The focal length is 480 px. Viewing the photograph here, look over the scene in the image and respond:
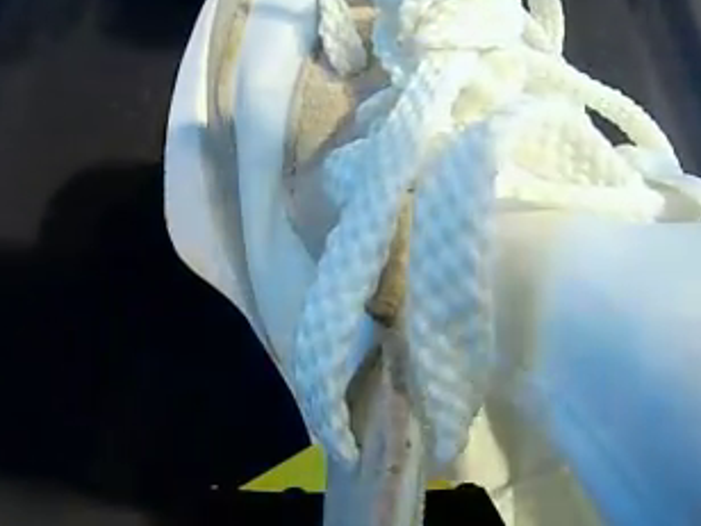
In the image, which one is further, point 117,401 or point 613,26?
point 613,26

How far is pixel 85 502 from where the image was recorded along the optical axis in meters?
0.168

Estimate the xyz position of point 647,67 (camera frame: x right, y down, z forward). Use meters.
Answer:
(0.211, -0.138, 0.273)

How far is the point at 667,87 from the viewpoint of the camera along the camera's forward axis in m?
0.280

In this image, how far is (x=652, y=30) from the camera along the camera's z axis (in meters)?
0.279

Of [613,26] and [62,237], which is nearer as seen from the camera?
[62,237]

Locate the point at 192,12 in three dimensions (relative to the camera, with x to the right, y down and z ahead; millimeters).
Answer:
(-70, -110, 184)

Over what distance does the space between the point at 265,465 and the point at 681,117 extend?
0.356 m

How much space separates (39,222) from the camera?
165mm

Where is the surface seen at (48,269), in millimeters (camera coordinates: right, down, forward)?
(-121, 3, 166)

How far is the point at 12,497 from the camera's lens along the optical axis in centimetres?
15.6

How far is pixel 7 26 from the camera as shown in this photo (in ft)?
0.513

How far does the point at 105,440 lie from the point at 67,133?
0.419ft

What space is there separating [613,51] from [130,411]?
341 millimetres

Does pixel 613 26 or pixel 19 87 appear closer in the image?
pixel 19 87

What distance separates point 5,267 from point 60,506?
0.106 m

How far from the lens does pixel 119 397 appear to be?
6.88 inches

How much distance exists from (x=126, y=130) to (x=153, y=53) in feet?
0.119

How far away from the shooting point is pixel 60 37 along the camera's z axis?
0.165 metres

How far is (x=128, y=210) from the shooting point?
6.96 inches

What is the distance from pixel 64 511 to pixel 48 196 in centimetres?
13.6
